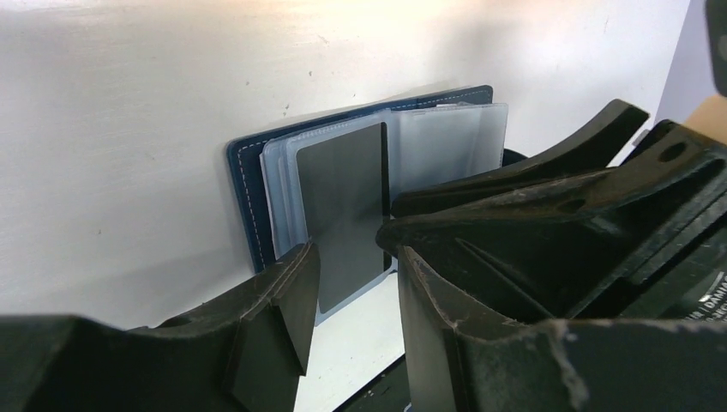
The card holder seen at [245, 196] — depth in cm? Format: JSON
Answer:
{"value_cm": 14.9}
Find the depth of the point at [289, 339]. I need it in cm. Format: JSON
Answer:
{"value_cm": 9.9}
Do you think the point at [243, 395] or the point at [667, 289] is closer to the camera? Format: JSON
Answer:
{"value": "point at [243, 395]"}
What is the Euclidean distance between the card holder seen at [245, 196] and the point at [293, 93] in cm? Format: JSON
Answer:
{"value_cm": 4.6}
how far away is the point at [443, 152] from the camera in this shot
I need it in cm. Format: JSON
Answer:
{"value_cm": 20.7}
